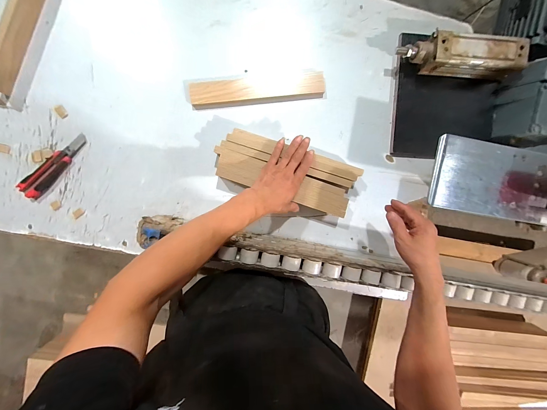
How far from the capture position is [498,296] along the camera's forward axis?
49.7cm

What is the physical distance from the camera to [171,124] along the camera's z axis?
0.53 metres

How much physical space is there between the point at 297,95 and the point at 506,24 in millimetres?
608

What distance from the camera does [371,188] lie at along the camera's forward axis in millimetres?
575

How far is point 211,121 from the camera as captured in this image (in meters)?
0.53

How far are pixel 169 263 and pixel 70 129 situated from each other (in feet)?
1.47

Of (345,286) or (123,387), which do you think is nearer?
(123,387)

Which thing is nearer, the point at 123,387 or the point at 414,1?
the point at 123,387

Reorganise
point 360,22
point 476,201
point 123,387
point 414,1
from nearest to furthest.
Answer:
point 123,387 < point 476,201 < point 360,22 < point 414,1

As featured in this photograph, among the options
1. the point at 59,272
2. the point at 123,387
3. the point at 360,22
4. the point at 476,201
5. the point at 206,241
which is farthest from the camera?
the point at 59,272

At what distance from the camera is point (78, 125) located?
51.2 centimetres

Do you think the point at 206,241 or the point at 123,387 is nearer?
the point at 123,387

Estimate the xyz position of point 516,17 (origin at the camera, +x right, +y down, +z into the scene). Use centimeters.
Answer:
(62.0, -47.8, 59.0)

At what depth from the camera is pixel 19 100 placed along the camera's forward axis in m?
0.49

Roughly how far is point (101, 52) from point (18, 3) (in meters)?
0.15

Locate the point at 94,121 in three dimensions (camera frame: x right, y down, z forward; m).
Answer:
(-0.395, -0.185, 0.512)

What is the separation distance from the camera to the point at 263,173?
461 millimetres

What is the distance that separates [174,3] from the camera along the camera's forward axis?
1.656 ft

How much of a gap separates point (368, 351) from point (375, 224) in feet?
4.08

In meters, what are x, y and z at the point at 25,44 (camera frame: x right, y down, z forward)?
(-0.513, -0.332, 0.479)

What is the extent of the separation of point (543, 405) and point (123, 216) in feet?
7.14

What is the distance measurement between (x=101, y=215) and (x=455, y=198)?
765 mm

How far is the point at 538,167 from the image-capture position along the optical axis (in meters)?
0.47
